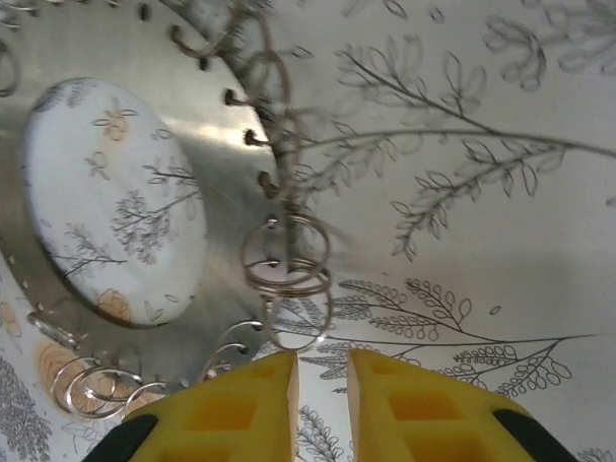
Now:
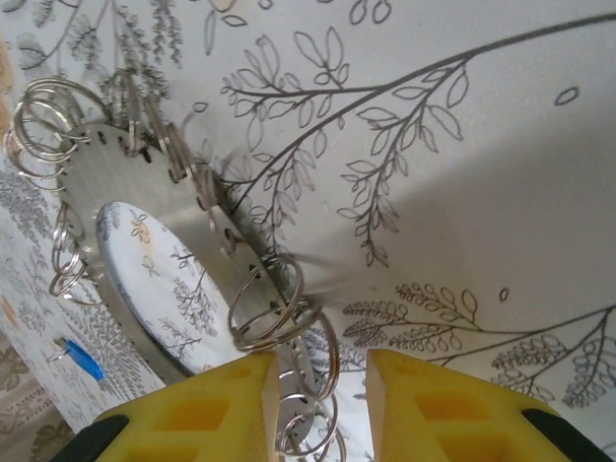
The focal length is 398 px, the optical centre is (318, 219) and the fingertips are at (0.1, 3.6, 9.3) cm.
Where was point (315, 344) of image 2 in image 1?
[287, 303]
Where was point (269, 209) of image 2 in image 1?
[318, 173]
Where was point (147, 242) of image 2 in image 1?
[115, 139]
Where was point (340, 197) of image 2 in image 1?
[402, 193]
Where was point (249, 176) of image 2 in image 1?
[315, 136]
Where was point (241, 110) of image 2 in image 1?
[347, 79]
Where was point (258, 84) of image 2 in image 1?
[382, 69]
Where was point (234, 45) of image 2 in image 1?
[381, 26]
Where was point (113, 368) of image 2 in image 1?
out of view
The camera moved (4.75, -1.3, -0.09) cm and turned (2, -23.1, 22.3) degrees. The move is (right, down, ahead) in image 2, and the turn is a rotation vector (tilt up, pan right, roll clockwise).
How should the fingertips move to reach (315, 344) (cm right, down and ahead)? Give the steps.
Same point in image 1: (287, 303)
Lens distortion: small
Without the rotation = (287, 303) rotated by (-2, 23.1, -22.3) degrees = (490, 297)
Shift in x = 490 − 315 = 175 px
Pixels from centre = 490 − 318 = 172 px
Depth = (focal length × move right − pixels from centre × move ahead) ÷ shift = (398 × 4.75 − 172 × (-0.09)) ÷ 175 = (1890.5 − (-15.48)) ÷ 175 = 1905.98 ÷ 175 = 10.9 cm
Right of the camera = (x − centre x) × depth ÷ focal length = (315 − 318) × 10.9 ÷ 398 = -0.1 cm
Down from the camera = (y − centre y) × depth ÷ focal length = (344 − 219) × 10.9 ÷ 398 = 3.4 cm
From the fingertips = (right, down, depth) − fingertips = (-0.1, 3.4, 10.9) − (0.1, 3.6, 9.3) = (-0.2, -0.2, 1.6) cm
Between the fingers? maybe
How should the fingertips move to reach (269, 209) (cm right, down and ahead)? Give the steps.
Same point in image 1: (318, 173)
Lens distortion: small
Without the rotation = (318, 173) rotated by (-2, 23.1, -22.3) degrees = (466, 155)
Shift in x = 466 − 269 = 197 px
Pixels from centre = 466 − 318 = 148 px
Depth = (focal length × move right − pixels from centre × move ahead) ÷ shift = (398 × 4.75 − 148 × (-0.09)) ÷ 197 = (1890.5 − (-13.32)) ÷ 197 = 1903.82 ÷ 197 = 9.7 cm
Right of the camera = (x − centre x) × depth ÷ focal length = (269 − 318) × 9.7 ÷ 398 = -1.2 cm
Down from the camera = (y − centre y) × depth ÷ focal length = (209 − 219) × 9.7 ÷ 398 = -0.2 cm
From the fingertips = (right, down, depth) − fingertips = (-1.2, -0.2, 9.7) − (0.1, 3.6, 9.3) = (-1.3, -3.8, 0.4) cm
Between the fingers? no
